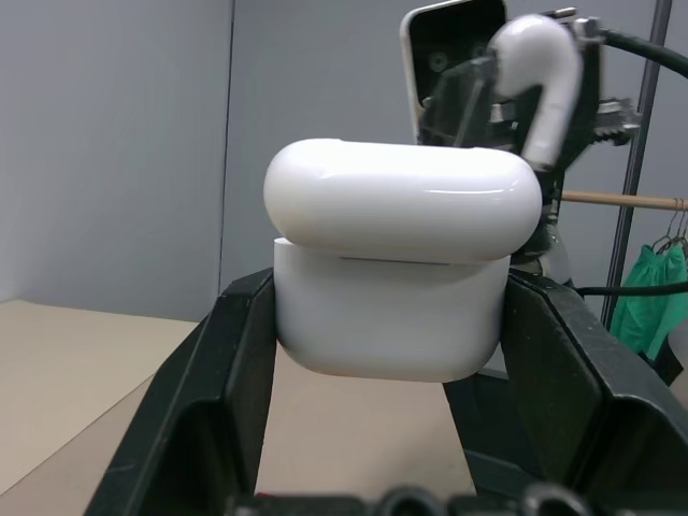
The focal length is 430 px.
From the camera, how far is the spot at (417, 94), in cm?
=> 19.9 centimetres.
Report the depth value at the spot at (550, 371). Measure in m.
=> 0.069 metres.
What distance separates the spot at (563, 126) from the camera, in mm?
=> Maybe 108 millimetres.
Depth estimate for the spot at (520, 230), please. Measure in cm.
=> The depth is 7.2 centimetres.
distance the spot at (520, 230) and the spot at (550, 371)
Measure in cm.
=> Close to 2.4 centimetres.
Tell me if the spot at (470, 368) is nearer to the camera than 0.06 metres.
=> no
